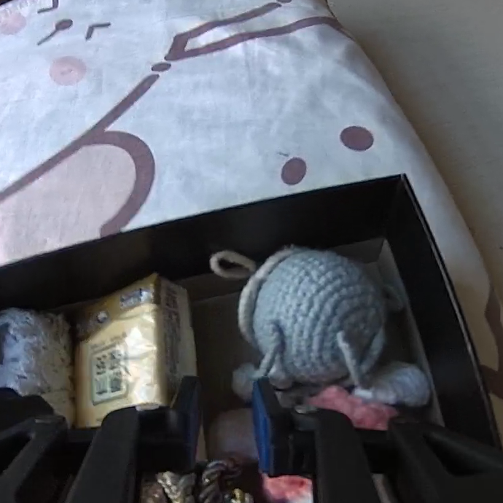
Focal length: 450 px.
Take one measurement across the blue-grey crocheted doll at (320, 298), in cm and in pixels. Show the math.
Physical span ≈ 4.9 cm
Opposite edges: (318, 384), (322, 250)
Span in the image = sqrt((322 - 318)^2 + (384 - 250)^2) = 134 px
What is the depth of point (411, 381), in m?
0.16
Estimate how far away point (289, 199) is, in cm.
15.6
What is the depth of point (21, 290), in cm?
17.5
